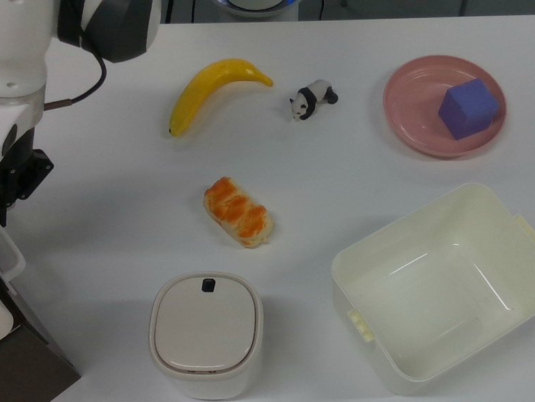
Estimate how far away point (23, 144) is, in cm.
63.9
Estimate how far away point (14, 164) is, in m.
0.65
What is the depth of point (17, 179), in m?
0.70
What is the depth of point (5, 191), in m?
0.71
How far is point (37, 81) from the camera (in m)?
0.59
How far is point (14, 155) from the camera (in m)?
0.64
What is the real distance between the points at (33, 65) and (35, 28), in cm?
4.2
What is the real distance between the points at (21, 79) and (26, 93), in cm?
1.7
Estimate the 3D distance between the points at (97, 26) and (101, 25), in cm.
0.4
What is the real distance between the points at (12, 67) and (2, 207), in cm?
23.4
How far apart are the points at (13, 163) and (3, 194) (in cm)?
8.7
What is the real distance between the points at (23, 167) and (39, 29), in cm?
20.9
